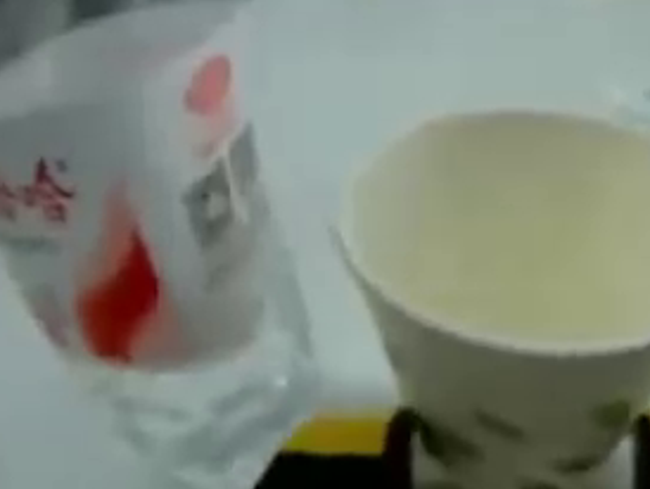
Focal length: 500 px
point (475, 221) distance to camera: 10 cm
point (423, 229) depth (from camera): 10 cm
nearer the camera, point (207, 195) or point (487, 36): Point (207, 195)
